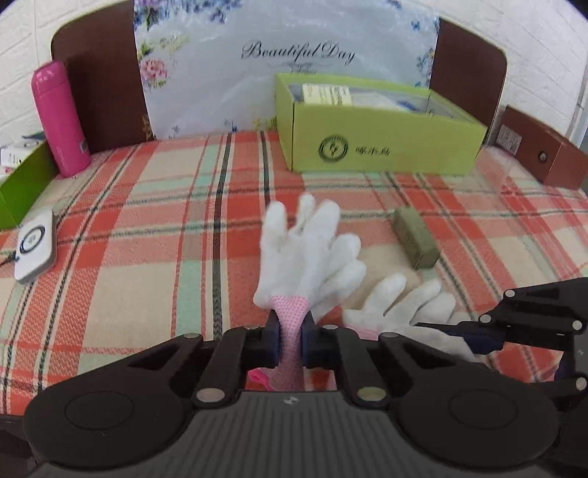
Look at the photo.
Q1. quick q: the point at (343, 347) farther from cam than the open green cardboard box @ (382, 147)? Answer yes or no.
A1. No.

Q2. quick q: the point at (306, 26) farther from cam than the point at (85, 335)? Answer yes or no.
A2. Yes.

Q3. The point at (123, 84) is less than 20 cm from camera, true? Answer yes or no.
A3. No.

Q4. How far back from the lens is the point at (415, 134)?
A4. It's 29.1 cm away.

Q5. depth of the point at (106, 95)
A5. Roughly 31.4 cm from the viewpoint.

